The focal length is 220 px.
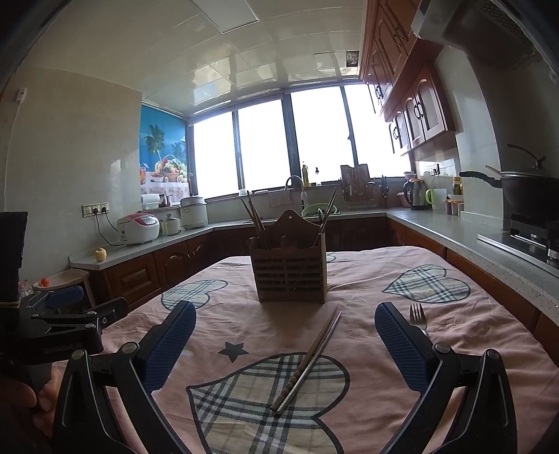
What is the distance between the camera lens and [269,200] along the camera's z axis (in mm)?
2235

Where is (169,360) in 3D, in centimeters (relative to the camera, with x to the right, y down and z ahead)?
(-5.0, 5.3, 7.4)

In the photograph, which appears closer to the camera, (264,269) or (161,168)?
(264,269)

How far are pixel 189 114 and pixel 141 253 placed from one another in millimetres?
2217

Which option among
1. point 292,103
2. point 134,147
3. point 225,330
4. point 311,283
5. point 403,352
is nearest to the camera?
point 403,352

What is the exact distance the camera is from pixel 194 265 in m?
1.55

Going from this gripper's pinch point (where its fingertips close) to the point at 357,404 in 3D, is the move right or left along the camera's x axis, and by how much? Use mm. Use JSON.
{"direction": "right", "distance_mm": 77}

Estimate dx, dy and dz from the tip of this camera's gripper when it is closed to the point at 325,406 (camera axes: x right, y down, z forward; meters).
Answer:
(0.043, 0.141, 0.045)

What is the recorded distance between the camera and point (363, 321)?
32.2cm

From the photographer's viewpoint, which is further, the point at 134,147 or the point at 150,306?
the point at 134,147

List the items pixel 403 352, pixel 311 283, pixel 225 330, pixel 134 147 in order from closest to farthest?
pixel 403 352, pixel 225 330, pixel 311 283, pixel 134 147

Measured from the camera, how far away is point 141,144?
1664 mm

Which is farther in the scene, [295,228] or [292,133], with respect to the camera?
[292,133]

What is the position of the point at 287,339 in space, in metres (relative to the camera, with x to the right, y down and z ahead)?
(0.005, 0.155, 0.309)

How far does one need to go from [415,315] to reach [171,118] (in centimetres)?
285.6

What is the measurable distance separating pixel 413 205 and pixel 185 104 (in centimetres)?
267.2

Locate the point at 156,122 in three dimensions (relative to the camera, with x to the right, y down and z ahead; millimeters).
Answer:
(-1419, -1306, 1820)

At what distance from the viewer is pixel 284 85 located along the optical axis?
6.657 feet

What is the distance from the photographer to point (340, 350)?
263 millimetres

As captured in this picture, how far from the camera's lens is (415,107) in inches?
40.78

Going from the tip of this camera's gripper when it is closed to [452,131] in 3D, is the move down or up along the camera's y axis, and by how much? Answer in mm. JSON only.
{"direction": "up", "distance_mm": 592}

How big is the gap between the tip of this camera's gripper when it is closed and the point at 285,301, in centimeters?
32.2

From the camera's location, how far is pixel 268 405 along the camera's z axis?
0.18 m

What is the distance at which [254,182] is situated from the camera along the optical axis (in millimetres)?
2446

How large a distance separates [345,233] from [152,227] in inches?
55.44

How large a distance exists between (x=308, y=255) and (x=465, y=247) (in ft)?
1.48

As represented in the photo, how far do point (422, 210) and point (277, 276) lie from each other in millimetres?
1463
